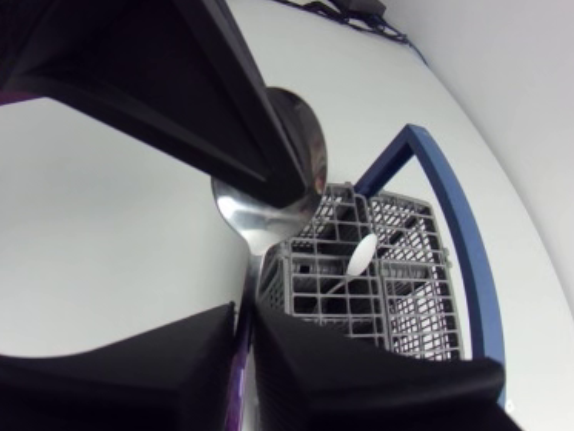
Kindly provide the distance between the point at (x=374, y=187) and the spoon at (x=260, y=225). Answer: Approx. 199 millimeters.
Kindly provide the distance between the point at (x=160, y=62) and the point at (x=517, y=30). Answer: Approx. 733 millimeters.
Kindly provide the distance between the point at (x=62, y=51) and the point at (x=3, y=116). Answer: Approx. 484 millimeters.
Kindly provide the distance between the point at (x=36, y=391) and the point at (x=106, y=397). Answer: Approx. 10 millimeters.
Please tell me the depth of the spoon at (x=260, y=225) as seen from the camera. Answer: Approx. 98 millimeters.
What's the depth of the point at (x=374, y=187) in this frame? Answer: Approx. 279 millimeters.
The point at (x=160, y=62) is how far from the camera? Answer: Approx. 72 millimeters.
